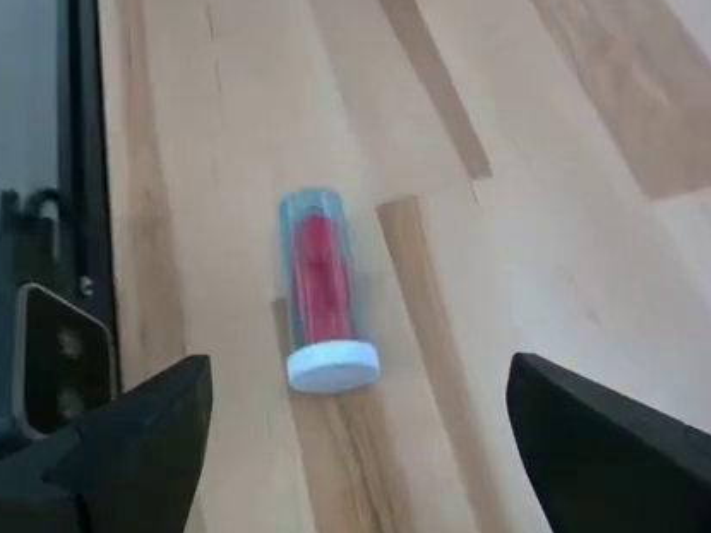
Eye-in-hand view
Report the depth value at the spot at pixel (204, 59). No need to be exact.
25 cm from the camera.

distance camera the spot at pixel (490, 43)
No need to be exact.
Its depth is about 23 cm.

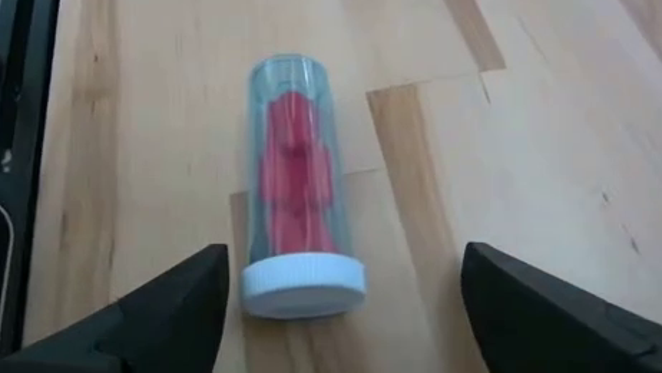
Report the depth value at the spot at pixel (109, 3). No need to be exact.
16 cm from the camera.

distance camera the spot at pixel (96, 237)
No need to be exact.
Its depth is about 12 cm.

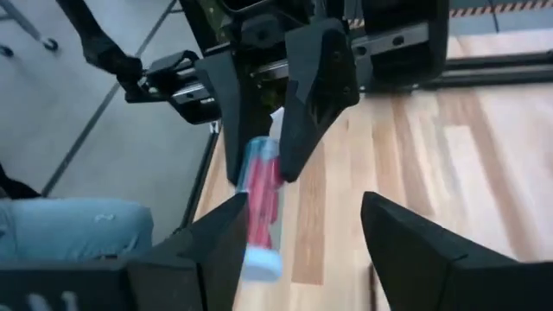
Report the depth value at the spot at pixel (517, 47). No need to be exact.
60 cm from the camera.

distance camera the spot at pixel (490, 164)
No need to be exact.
Its depth is about 46 cm.

